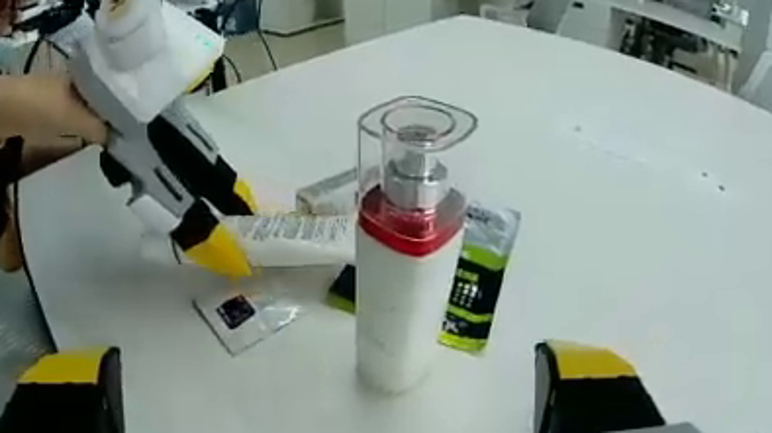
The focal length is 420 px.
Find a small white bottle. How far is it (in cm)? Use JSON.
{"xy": [410, 214], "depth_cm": 15.6}
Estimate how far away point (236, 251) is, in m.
0.273
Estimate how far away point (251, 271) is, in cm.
30.8
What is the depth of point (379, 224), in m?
0.161
